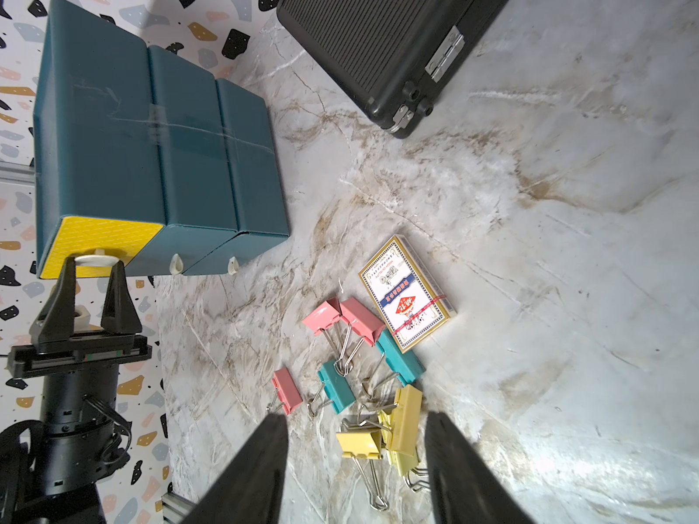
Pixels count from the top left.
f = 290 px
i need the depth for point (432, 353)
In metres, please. 0.275 metres.
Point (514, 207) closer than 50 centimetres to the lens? Yes.
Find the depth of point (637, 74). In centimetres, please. 18.4 centimetres.
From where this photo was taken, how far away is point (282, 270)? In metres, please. 0.421 metres.
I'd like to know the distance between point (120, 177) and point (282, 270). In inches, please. 8.0 inches.
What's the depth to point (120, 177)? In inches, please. 10.7 inches.
